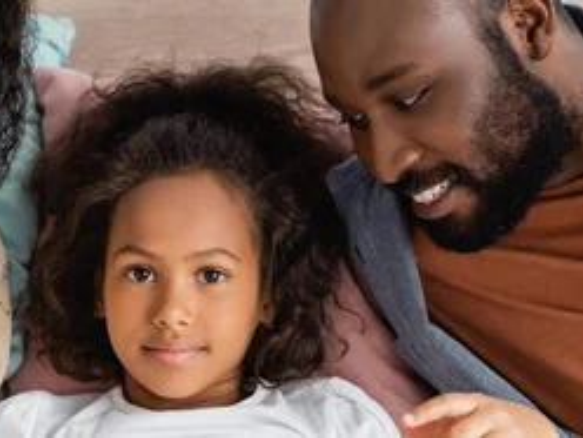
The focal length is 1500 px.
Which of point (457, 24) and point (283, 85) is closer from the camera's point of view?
point (457, 24)

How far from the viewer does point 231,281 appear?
134cm

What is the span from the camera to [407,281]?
4.69 feet

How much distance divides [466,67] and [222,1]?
0.60 metres

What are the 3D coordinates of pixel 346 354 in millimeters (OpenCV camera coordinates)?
(53, 132, 1473)

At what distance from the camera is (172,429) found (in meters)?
1.36

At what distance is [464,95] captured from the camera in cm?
126

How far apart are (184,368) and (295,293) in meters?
0.16

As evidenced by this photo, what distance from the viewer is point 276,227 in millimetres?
1415

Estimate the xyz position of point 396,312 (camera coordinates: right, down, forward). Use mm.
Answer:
(100, 90, 1464)

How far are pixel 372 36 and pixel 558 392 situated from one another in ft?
1.36

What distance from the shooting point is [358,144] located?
4.21ft

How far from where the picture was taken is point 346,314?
1.50 meters

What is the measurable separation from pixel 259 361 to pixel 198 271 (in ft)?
0.51

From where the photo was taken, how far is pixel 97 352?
1454 mm

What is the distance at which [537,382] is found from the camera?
4.76 feet

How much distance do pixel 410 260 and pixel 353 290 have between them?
0.10 meters

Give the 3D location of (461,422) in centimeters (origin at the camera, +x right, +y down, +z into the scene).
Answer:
(14, 17, 124)

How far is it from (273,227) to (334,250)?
0.11 meters

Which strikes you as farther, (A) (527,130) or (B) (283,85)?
(B) (283,85)
